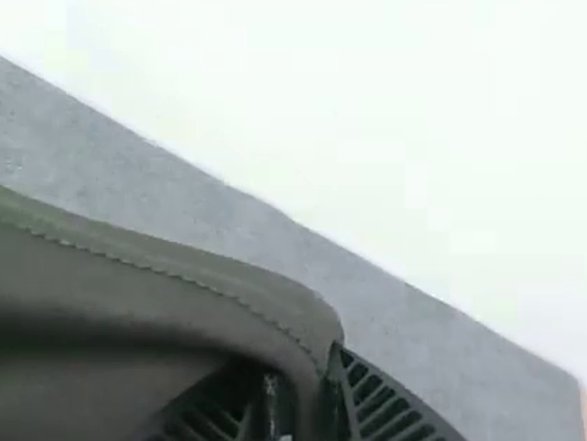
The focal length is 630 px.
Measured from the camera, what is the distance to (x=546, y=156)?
49.8 centimetres

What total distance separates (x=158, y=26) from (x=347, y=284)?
266 mm

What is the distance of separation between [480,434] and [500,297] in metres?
0.139

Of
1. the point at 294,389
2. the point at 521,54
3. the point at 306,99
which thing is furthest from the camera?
the point at 306,99

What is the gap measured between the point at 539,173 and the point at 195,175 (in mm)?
292

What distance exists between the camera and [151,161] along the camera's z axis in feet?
1.811

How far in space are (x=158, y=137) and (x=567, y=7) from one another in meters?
0.340

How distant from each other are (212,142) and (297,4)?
0.145m

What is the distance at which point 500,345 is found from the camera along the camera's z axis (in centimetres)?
63.9

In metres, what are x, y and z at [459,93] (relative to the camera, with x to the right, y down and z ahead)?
(0.126, -0.096, 0.482)

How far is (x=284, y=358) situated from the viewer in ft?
0.408

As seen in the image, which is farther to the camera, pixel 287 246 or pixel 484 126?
pixel 287 246

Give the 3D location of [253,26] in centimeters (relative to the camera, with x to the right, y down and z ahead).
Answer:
(-2.9, -14.5, 49.2)

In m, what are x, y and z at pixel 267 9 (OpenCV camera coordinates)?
(-0.018, -0.155, 0.483)

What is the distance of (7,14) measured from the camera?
525 millimetres

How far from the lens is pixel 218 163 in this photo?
0.576 meters

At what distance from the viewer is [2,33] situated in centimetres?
53.4

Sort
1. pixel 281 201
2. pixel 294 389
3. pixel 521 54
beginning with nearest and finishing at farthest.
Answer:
pixel 294 389
pixel 521 54
pixel 281 201

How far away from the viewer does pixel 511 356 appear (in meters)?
0.635

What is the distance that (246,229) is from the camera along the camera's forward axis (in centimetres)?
55.7

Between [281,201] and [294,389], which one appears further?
[281,201]

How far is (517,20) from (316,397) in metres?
0.387

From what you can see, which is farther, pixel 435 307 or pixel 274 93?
pixel 435 307
